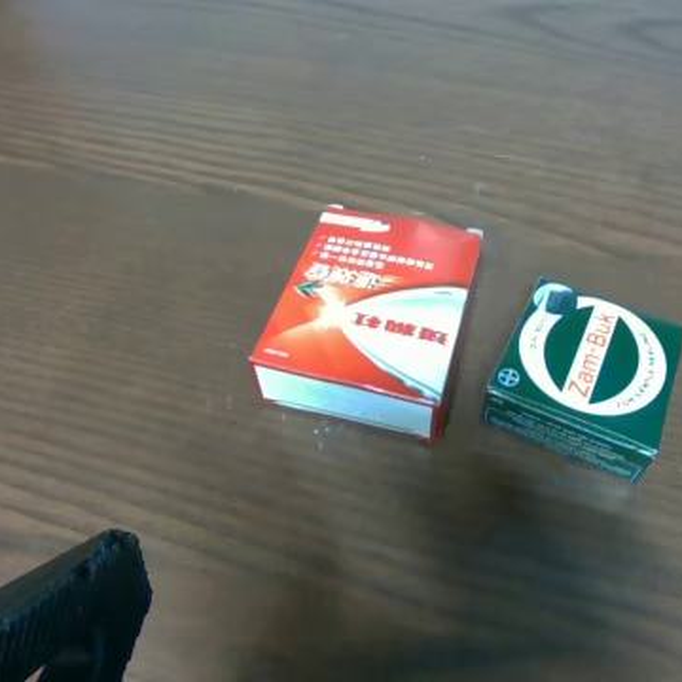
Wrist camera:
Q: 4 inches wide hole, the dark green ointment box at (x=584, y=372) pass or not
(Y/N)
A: Y
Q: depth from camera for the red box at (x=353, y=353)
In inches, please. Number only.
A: 9
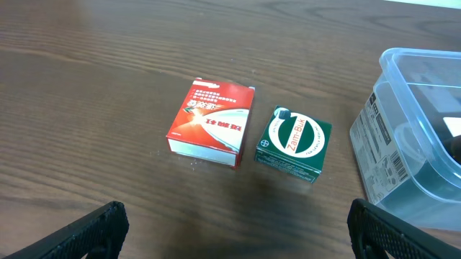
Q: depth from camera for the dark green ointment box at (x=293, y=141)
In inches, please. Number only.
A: 9
